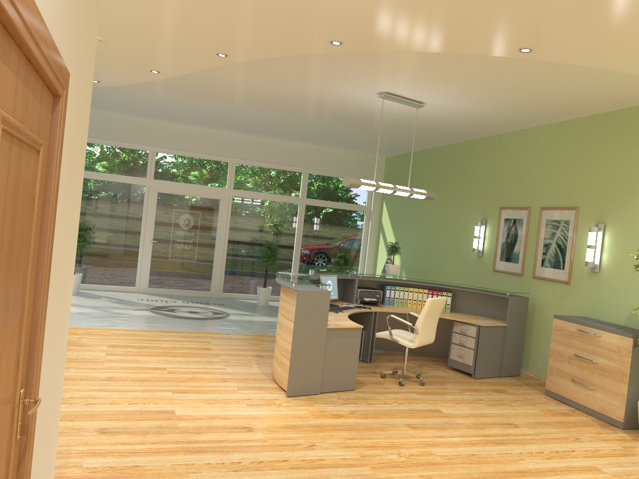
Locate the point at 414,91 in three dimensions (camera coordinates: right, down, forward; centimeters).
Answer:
(117, -182, 681)

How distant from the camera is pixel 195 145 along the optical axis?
11417 mm

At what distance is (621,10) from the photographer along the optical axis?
3657 mm

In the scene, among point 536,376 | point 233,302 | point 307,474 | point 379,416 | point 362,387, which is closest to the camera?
point 307,474

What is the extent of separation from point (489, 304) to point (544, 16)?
4.70 metres

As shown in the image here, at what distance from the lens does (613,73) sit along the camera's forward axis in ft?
17.6

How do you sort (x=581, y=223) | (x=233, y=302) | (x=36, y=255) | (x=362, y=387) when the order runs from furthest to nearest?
(x=233, y=302)
(x=581, y=223)
(x=362, y=387)
(x=36, y=255)

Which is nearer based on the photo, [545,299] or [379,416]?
[379,416]

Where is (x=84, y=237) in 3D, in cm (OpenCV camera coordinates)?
(-438, -4, 1033)

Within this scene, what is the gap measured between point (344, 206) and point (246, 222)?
2286mm

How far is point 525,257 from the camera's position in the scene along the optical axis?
26.0ft

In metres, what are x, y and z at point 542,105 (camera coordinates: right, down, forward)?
(2.74, -1.65, 6.79)

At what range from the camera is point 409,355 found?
8056 mm

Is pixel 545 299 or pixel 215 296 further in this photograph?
pixel 215 296

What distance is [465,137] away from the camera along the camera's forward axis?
9.38 meters

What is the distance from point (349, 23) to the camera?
4.40 metres

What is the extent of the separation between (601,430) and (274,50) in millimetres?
4931

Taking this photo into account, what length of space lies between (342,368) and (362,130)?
5076 millimetres

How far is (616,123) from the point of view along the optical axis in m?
6.63

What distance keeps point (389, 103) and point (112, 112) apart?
5.87m

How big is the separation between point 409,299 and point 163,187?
598 centimetres

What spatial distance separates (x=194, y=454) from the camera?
13.0 ft

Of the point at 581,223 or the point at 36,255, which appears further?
the point at 581,223
